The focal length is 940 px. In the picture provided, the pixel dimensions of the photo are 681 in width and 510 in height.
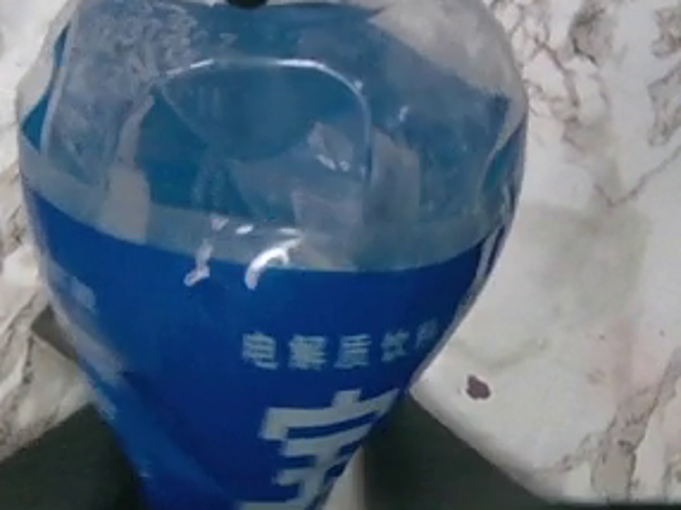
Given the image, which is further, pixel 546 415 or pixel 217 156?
pixel 546 415

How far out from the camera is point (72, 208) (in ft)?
0.261

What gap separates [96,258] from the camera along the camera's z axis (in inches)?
3.09

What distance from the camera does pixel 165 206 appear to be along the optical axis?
75mm

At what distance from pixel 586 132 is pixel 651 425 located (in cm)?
11.7

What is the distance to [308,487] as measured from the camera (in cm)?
8.9

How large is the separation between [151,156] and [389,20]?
0.023 metres

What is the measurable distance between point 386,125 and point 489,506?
1.31 inches

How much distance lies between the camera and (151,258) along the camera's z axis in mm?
76

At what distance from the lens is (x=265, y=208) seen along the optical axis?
0.237ft

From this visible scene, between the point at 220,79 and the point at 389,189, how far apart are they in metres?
0.016

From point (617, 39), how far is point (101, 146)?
347 millimetres

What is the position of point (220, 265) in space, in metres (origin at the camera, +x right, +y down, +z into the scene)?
(-0.010, 0.001, 0.073)

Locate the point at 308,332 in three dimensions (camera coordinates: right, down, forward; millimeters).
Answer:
(-3, 6, 74)

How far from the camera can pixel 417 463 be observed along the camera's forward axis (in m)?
0.092

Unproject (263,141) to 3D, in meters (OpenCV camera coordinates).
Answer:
(-0.006, -0.009, 0.073)

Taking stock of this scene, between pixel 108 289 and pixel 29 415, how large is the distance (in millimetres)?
289

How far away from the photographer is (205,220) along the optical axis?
0.074 meters

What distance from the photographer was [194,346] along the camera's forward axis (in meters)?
0.077
